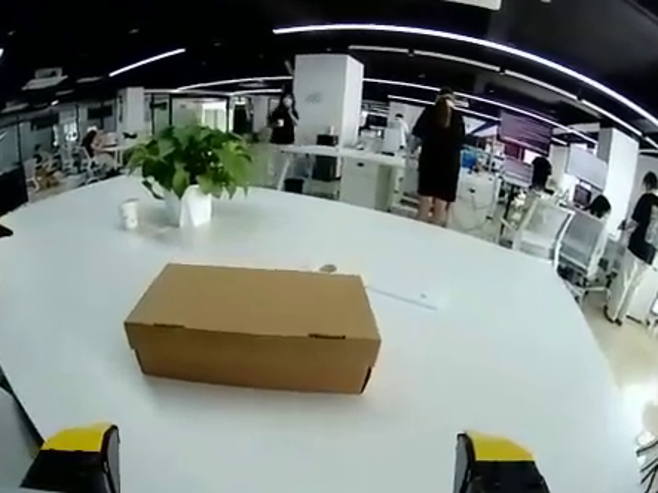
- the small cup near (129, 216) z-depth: 80.0 centimeters
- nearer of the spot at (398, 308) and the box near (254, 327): The box near (254, 327)
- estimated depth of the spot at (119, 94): 518.0 centimeters
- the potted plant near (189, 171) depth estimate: 76.0 centimeters
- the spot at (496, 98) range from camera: 545.3 centimeters
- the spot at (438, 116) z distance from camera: 258.4 centimeters
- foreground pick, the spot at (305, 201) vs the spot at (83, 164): The spot at (305, 201)
